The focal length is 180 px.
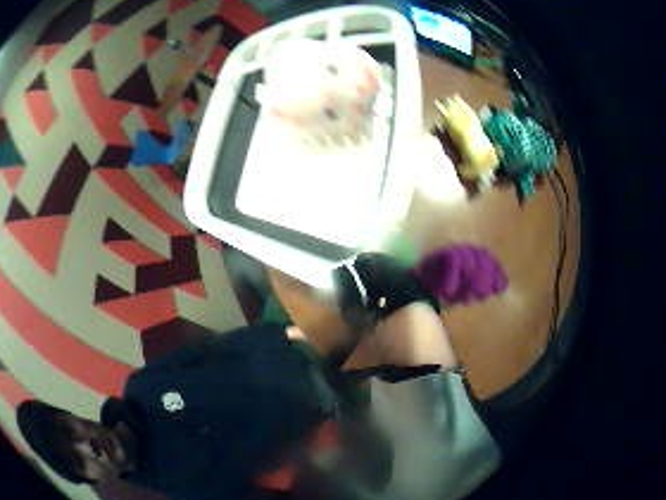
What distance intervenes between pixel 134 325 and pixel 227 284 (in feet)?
2.879

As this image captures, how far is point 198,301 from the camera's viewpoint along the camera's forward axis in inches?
42.63

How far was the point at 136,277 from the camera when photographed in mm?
736

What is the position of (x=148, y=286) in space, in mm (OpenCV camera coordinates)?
(-1154, 275, 786)

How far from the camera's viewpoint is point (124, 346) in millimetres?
473

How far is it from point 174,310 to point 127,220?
83.4 cm

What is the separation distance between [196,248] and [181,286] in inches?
17.52

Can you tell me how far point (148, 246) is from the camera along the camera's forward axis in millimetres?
912

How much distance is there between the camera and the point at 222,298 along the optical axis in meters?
1.301

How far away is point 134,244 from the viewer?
31.85 inches

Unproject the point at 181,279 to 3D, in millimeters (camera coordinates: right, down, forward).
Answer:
(-1092, 248, 1053)

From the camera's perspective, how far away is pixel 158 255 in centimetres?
95.8

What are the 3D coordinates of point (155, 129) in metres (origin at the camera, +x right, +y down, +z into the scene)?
(-1.689, -1.248, 1.032)

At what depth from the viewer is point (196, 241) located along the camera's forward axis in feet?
4.510

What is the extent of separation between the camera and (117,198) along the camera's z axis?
0.755 m
